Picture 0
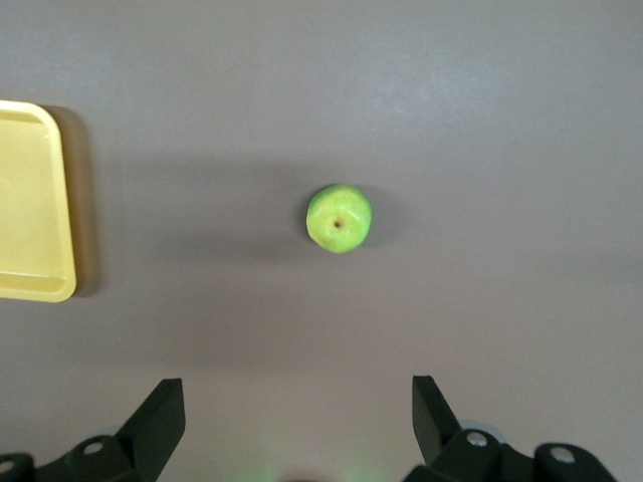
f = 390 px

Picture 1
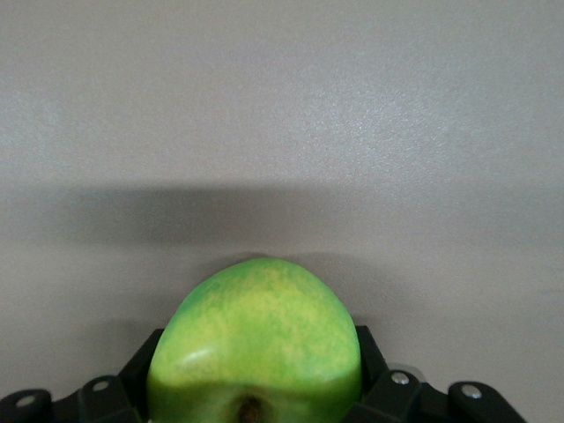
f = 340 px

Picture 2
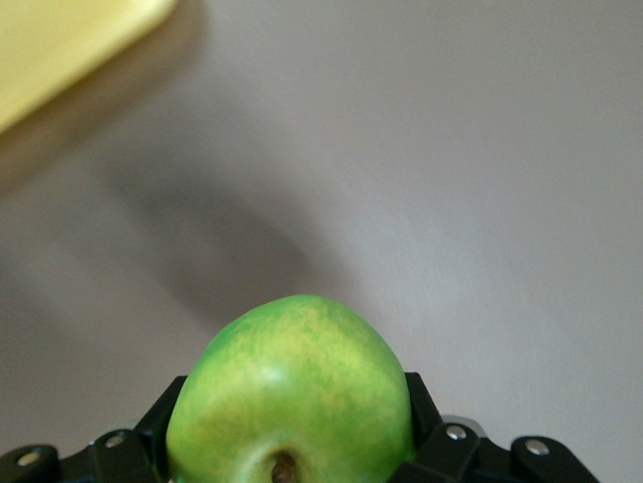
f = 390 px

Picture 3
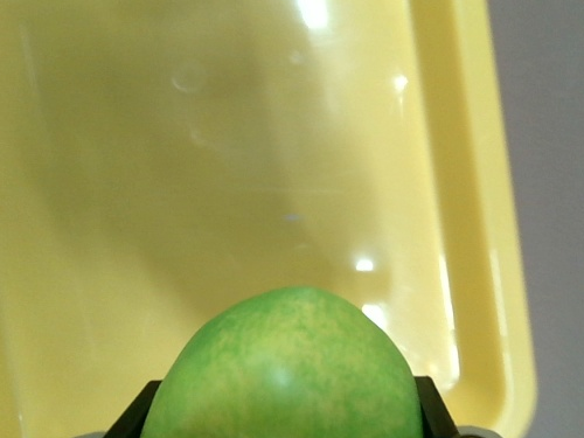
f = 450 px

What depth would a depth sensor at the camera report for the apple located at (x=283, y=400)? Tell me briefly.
10.3 cm or so.

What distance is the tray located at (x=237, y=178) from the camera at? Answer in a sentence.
The tray located at (x=237, y=178) sits about 21.4 cm away.

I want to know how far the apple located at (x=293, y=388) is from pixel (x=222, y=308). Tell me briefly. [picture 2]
Somewhere around 16.0 cm.

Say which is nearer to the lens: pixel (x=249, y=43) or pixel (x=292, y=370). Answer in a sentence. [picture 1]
Pixel (x=292, y=370) is closest.

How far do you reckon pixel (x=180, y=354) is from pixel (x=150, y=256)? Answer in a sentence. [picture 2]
It's about 6.7 cm.

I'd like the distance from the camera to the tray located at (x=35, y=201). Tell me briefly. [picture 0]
About 52.4 cm.

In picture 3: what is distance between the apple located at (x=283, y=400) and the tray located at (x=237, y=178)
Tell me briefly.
12.9 cm or so.

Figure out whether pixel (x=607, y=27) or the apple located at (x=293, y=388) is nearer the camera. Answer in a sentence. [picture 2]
Pretty sure it's the apple located at (x=293, y=388).

